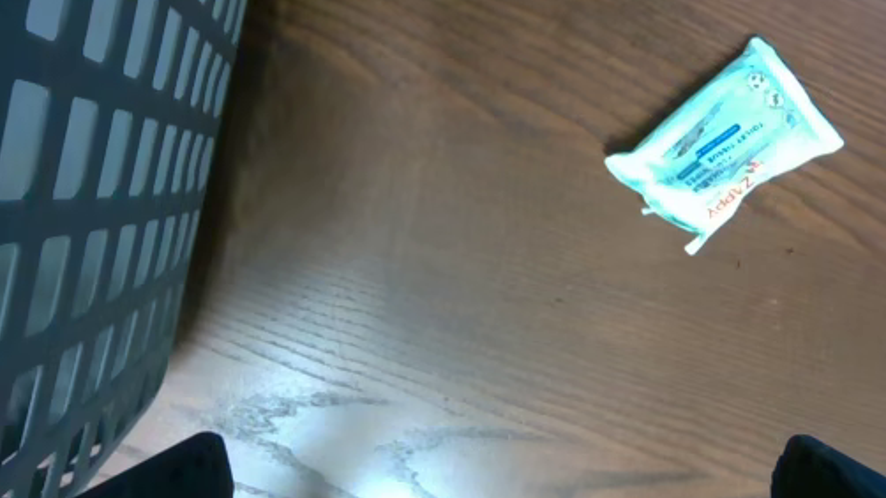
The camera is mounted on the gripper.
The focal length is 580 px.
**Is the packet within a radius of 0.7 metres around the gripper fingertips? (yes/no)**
Yes.

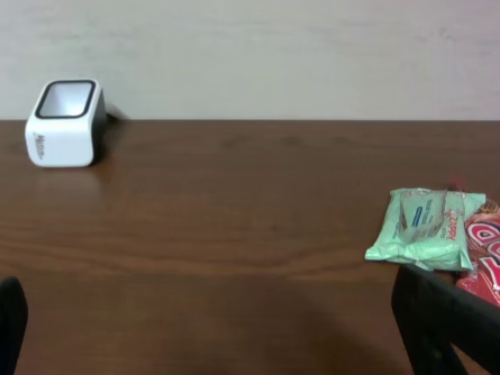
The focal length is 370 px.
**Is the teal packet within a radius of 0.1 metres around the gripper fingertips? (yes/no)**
No.

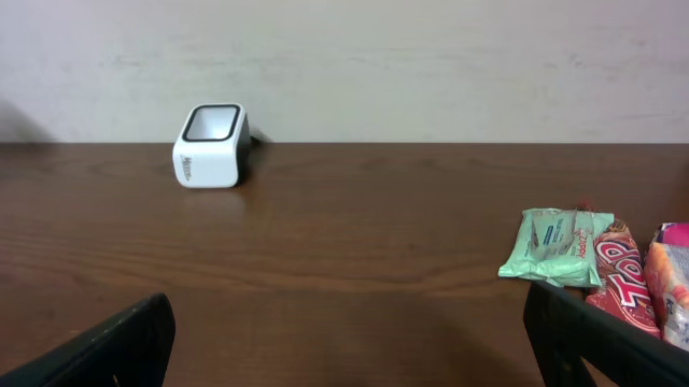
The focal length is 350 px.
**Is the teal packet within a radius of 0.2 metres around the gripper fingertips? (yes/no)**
No.

